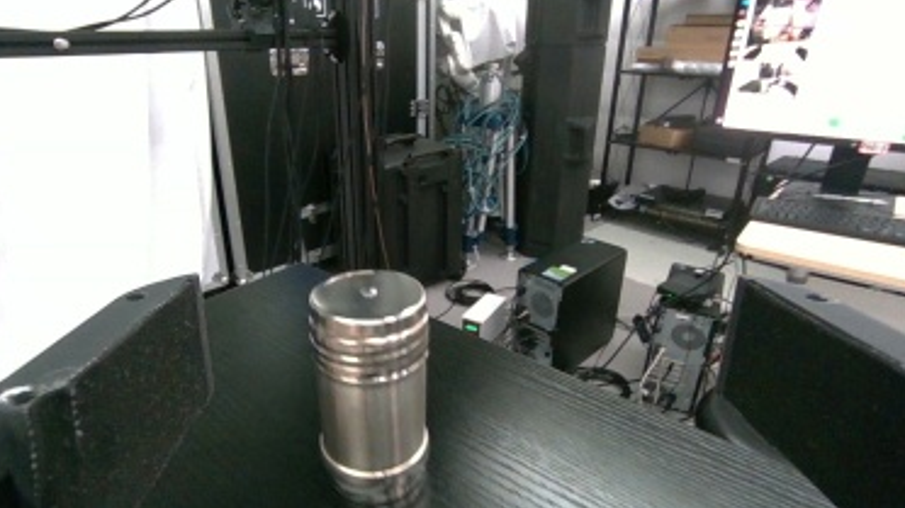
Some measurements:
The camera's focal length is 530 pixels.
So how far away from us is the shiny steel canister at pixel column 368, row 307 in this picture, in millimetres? 175 mm
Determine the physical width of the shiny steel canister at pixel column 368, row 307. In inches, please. 1.4 in
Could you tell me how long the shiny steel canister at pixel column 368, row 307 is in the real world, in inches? 3.4 in
